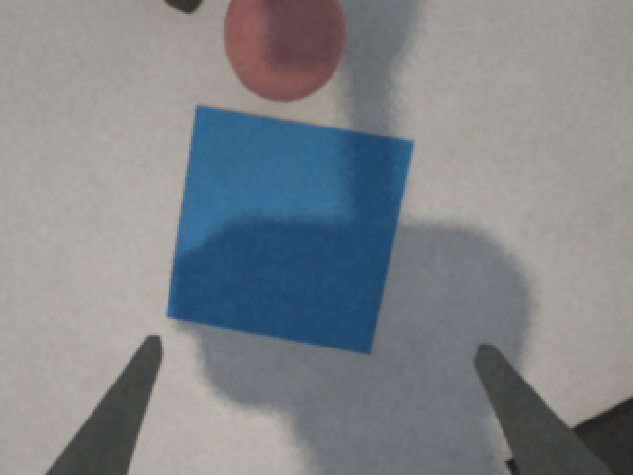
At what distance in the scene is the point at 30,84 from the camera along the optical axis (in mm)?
172

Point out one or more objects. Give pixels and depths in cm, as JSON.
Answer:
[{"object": "tile", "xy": [287, 228], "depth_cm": 17.4}, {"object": "ball", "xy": [285, 34], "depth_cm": 13.7}]

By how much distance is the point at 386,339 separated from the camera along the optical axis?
17.8 centimetres

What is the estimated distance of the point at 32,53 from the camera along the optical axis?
0.564 ft

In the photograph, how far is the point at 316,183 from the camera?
17.4 cm

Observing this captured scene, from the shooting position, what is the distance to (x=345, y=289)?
0.17 meters

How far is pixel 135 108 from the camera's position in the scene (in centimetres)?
17.4
